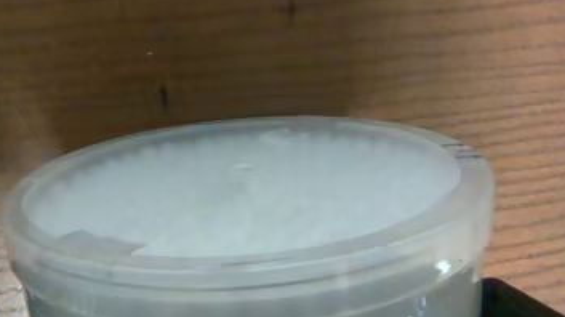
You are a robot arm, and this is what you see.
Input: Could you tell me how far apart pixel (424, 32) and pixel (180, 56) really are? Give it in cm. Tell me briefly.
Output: Straight-line distance, pixel (424, 32) to pixel (180, 56): 6.4 centimetres.
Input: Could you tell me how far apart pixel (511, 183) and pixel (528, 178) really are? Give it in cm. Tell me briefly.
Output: Straight-line distance, pixel (511, 183) to pixel (528, 178): 0.6 centimetres.
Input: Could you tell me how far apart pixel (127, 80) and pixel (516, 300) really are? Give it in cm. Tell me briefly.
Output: Straight-line distance, pixel (127, 80) to pixel (516, 300): 9.1 centimetres.
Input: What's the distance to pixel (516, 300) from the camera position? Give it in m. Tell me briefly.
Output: The camera is separated from pixel (516, 300) by 0.089 metres.
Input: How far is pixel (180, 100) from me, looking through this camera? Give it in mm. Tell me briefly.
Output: The range from the camera to pixel (180, 100) is 126 millimetres.
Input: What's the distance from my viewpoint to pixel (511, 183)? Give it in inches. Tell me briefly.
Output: In camera coordinates, pixel (511, 183) has a depth of 6.1 inches.
